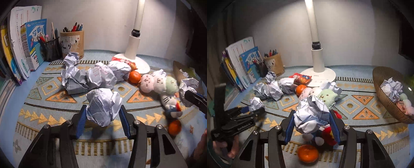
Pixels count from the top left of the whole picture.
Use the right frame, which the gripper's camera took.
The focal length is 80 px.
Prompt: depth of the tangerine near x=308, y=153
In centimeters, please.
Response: About 10.6 centimeters from the camera.

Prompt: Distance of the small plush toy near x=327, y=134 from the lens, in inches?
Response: About 5.0 inches.

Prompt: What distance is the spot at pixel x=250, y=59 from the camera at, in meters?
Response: The camera is 0.353 meters from the spot at pixel x=250, y=59.

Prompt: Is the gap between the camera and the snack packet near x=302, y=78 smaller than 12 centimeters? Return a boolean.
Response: false

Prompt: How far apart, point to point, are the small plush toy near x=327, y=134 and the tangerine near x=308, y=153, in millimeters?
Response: That's roughly 49 millimeters.

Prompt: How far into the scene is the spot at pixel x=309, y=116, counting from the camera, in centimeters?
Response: Depth: 9.9 centimeters.

